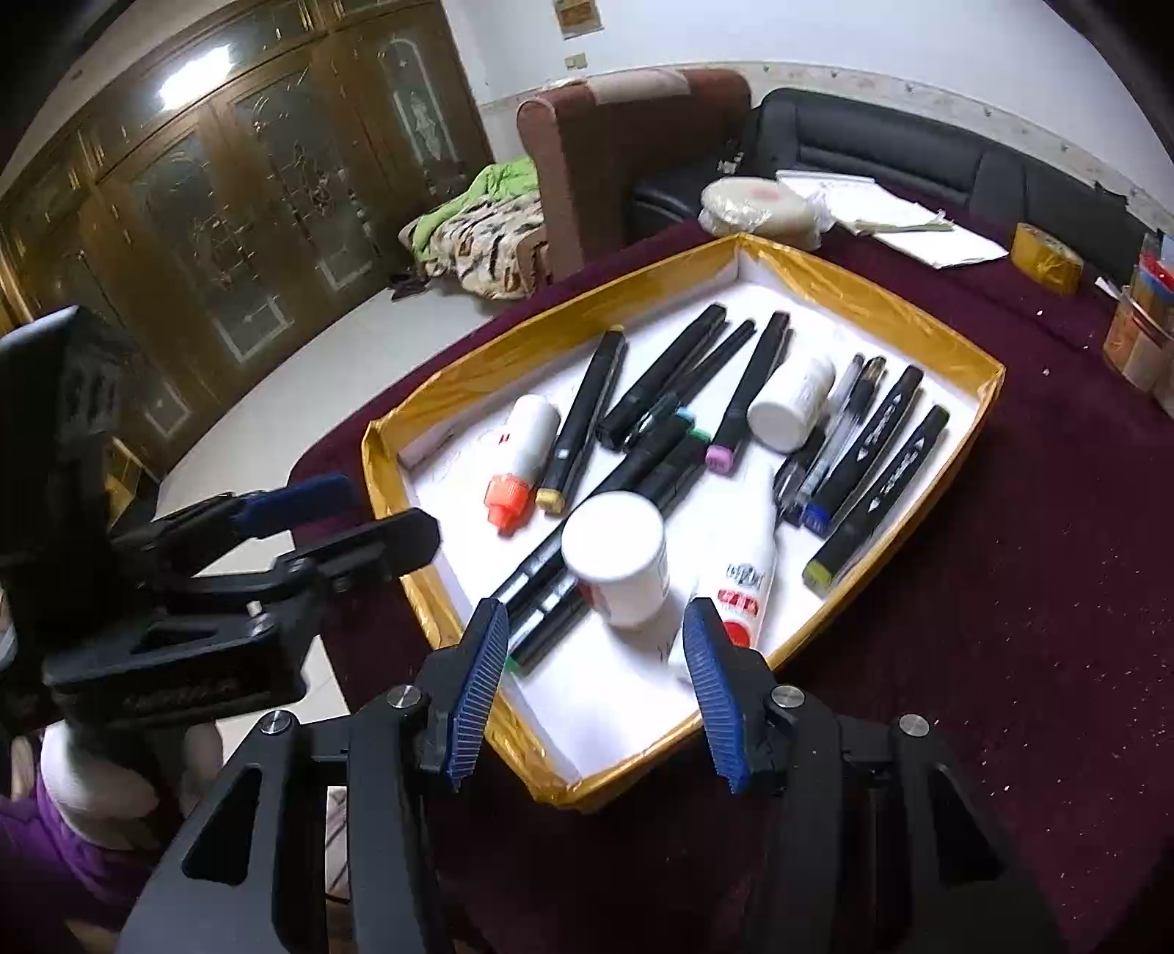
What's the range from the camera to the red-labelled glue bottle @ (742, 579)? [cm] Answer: 15.2 centimetres
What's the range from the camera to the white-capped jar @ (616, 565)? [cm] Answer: 13.8 centimetres
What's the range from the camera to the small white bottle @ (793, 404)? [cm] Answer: 19.5 centimetres
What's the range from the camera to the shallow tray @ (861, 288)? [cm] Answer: 23.7 centimetres
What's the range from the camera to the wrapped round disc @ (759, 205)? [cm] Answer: 32.4 centimetres
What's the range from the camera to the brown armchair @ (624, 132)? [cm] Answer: 102.3 centimetres
